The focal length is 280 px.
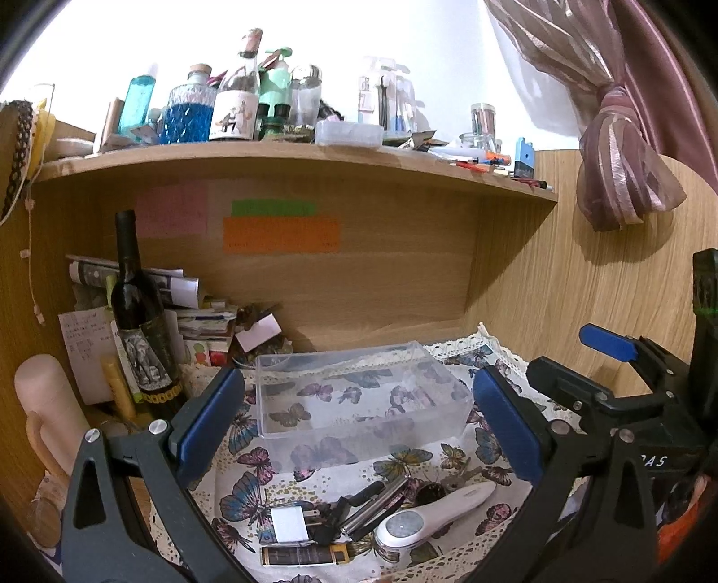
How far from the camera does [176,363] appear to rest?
299 millimetres

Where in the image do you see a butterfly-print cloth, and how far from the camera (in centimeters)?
(251, 493), 21.7 centimeters

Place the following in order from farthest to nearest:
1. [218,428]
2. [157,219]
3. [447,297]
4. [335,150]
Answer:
[447,297] → [157,219] → [335,150] → [218,428]

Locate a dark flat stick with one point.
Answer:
(304, 555)

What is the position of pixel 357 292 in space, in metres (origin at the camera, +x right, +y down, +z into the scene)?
(-0.002, 0.005, 0.535)

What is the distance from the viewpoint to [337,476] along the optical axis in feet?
0.847

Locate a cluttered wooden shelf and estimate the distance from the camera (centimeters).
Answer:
(292, 157), 23.1 centimeters

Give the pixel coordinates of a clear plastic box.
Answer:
(359, 399)

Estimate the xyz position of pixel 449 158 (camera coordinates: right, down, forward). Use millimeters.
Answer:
(109, -159, 294)

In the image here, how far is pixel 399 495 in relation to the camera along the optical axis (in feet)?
0.774

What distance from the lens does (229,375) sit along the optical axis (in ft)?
0.307

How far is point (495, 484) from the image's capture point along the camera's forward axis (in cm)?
22.9

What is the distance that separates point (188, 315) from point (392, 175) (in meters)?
0.343

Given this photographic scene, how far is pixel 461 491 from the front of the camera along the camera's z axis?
22.1 cm

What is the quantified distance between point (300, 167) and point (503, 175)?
269mm

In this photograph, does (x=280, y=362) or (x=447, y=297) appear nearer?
(x=280, y=362)

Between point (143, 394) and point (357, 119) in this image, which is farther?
point (357, 119)

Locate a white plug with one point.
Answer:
(290, 524)

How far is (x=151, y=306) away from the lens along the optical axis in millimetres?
256

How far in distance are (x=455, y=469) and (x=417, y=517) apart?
10.9 centimetres

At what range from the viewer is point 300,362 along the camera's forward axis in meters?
0.398

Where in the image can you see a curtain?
(624, 171)

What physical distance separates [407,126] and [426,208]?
0.170 metres
